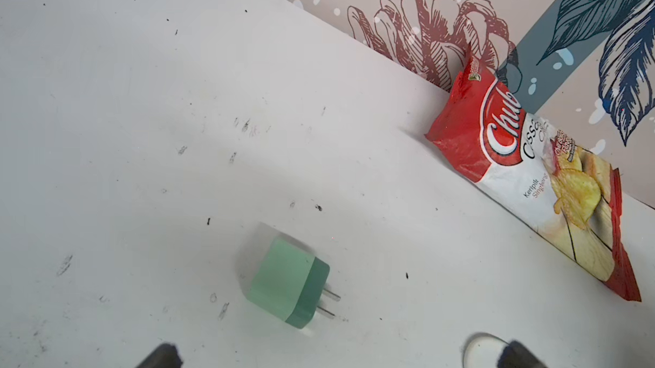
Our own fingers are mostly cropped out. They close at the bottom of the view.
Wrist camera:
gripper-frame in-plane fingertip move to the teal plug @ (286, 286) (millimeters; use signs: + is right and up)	[-31, -96]
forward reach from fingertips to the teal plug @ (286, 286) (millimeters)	118
